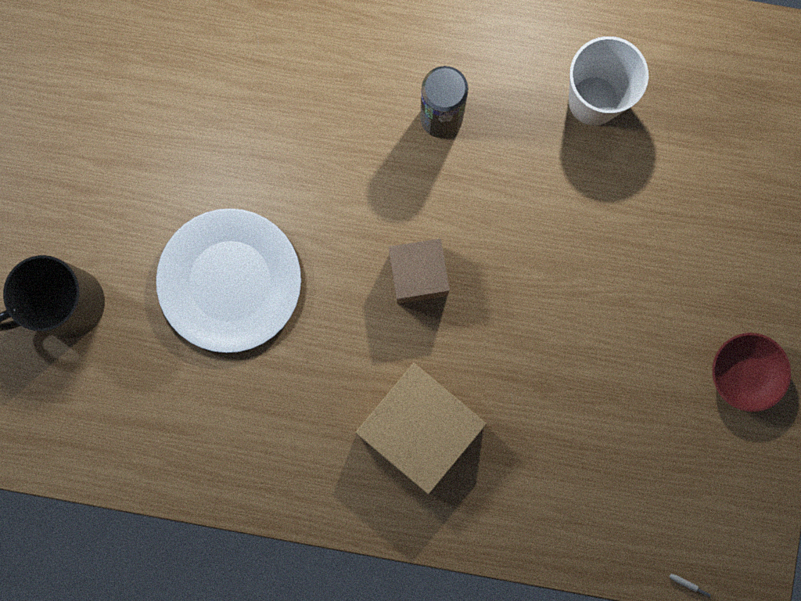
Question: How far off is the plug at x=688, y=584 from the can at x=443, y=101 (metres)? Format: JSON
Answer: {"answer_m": 0.64}

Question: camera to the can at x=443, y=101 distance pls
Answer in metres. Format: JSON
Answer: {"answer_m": 1.33}

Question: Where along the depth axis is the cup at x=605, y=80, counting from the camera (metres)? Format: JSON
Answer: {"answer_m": 1.46}

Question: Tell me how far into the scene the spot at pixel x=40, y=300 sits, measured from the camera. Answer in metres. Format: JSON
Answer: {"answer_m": 1.44}

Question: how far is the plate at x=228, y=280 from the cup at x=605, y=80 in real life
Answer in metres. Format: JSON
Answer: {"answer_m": 0.53}

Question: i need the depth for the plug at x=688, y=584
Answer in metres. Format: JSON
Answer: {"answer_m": 1.40}

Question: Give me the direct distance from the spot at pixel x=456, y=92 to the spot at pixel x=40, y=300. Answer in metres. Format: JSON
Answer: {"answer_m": 0.56}

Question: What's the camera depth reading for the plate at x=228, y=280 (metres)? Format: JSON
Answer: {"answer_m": 1.44}

